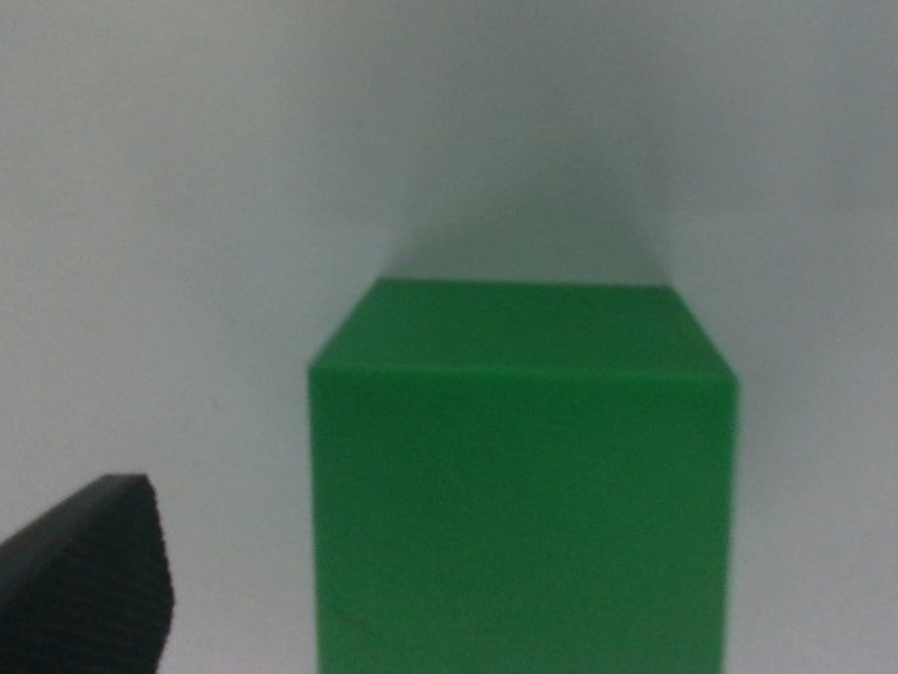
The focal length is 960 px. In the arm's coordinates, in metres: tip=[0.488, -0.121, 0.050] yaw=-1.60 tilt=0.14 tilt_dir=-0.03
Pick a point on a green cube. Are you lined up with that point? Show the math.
Green cube: pixel (528, 467)
Spot straight below the gripper: (527, 516)
Offset right in the picture: about 0.000 m
Offset up in the picture: about 0.007 m
Picture right, in the arm's axes = (cos(yaw), sin(yaw)) = (cos(-1.60), sin(-1.60)) = (-0.029, -1.000)
Picture up, in the arm's axes = (-sin(yaw), cos(yaw)) = (1.000, -0.029)
Move = offset right * picture right + offset up * picture up = 0.000 * (-0.029, -1.000) + 0.007 * (1.000, -0.029) = (0.007, 0.000) m
New position = tip + move = (0.488, -0.121) + (0.007, 0.000) = (0.495, -0.121) m
Distance to move = sqrt(0.007^2 + 0.000^2) = 0.007 m
Lined up (within 0.02 m)? 0.007 < 0.02, so yes
